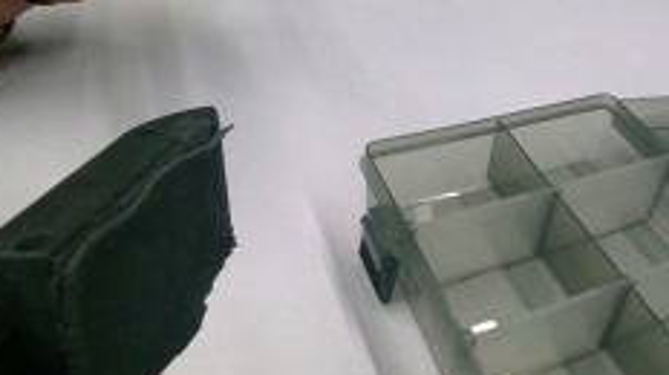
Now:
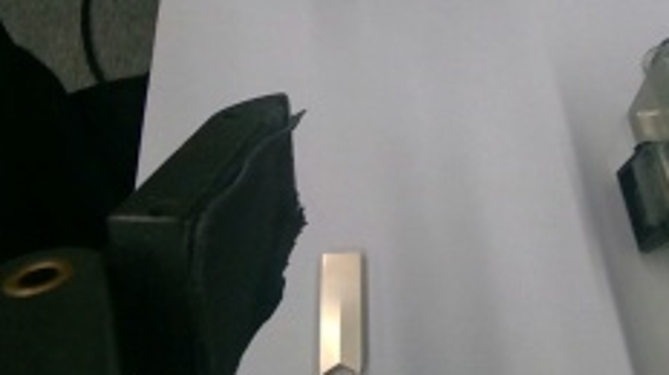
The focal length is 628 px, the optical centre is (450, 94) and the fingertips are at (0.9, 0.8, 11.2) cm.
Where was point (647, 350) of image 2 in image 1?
[395, 374]
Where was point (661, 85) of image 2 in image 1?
[375, 179]
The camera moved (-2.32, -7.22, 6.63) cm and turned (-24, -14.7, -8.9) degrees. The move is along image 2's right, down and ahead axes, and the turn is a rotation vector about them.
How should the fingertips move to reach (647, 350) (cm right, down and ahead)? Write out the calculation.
In image 1: (395, 374)
Lens distortion: small
With the camera's turn undone = (395, 374) rotated by (24, 14.7, 8.9) degrees = (537, 96)
Disparity in y = 96 - 350 = -254 px
Pixels from centre = 96 - 94 = 2 px
Depth = (focal length · move down - pixels from centre · move ahead) / disparity = (628 · (-7.22) - 2 · 6.63) / (-254) = (-4534.16 - 13.26) / (-254) = -4547.42 / (-254) = 17.9 cm
Right of the camera = (x - centre x) · depth / focal length = (647 - 450) · 17.9 / 628 = 5.6 cm
Down from the camera = (y - centre y) · depth / focal length = (350 - 94) · 17.9 / 628 = 7.3 cm
From the fingertips = (right, down, depth) - fingertips = (5.6, 7.3, 17.9) - (0.9, 0.8, 11.2) = (4.7, 6.5, 6.7) cm
Between the fingers? no
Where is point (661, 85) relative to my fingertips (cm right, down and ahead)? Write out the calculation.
In image 1: (375, 179)
Lens distortion: small
With the camera's turn undone = (375, 179) rotated by (24, 14.7, 8.9) degrees = (548, -90)
Disparity in y = -90 - 85 = -175 px
Pixels from centre = -90 - 94 = -184 px
Depth = (focal length · move down - pixels from centre · move ahead) / disparity = (628 · (-7.22) - (-184) · 6.63) / (-175) = (-4534.16 - (-1219.92)) / (-175) = -3314.24 / (-175) = 18.9 cm
Right of the camera = (x - centre x) · depth / focal length = (661 - 450) · 18.9 / 628 = 6.4 cm
Down from the camera = (y - centre y) · depth / focal length = (85 - 94) · 18.9 / 628 = -0.3 cm
From the fingertips = (right, down, depth) - fingertips = (6.4, -0.3, 18.9) - (0.9, 0.8, 11.2) = (5.5, -1.1, 7.7) cm
Between the fingers? no
